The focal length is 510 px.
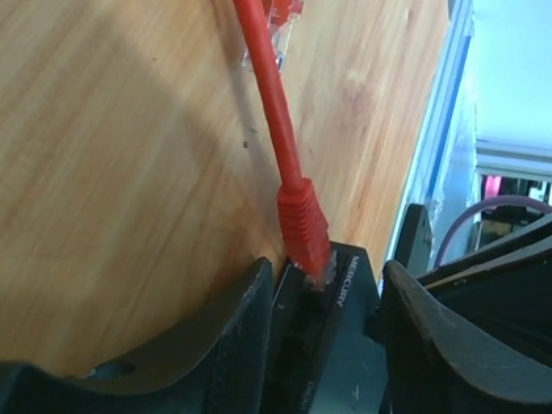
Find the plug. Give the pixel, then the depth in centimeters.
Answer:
(306, 225), 14.3 centimeters

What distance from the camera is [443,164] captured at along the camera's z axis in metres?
0.389

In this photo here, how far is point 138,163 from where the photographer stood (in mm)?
104

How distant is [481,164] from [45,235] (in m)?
0.618

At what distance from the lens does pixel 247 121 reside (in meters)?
0.138

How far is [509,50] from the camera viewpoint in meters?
0.469

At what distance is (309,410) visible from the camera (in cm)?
14.4

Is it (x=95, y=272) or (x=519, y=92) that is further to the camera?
(x=519, y=92)

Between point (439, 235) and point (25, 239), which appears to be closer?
point (25, 239)

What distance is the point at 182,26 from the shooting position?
0.355 ft

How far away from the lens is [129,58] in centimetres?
9.7

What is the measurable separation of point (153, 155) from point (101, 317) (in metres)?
0.033

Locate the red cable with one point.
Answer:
(245, 25)

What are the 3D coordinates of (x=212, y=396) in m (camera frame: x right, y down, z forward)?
(-0.009, 0.028, 0.076)

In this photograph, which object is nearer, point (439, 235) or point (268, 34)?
point (268, 34)

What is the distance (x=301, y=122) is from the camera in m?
0.168

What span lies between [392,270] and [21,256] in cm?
8.6

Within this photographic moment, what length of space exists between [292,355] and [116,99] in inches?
3.62

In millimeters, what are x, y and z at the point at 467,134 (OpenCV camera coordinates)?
(190, -72, 491)
